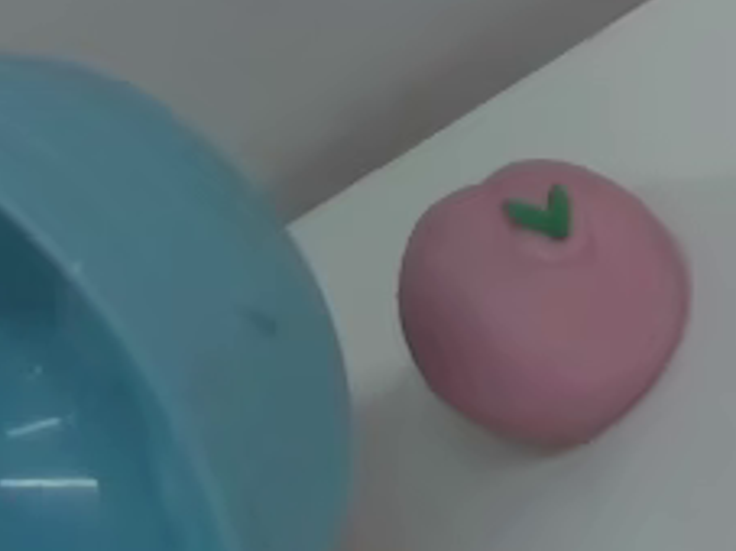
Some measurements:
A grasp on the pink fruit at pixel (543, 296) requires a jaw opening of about 2.5 inches.
